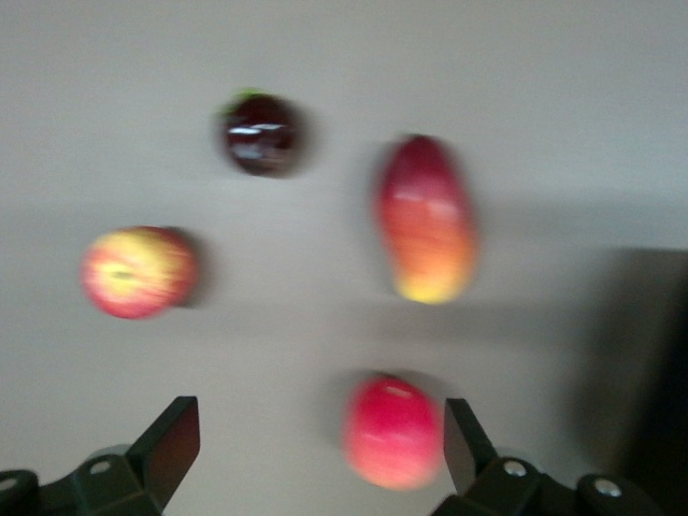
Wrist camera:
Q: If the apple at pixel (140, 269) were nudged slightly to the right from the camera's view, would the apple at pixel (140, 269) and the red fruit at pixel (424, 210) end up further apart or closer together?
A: Closer together
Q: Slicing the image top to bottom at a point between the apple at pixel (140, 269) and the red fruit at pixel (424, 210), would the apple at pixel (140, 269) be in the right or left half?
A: Left
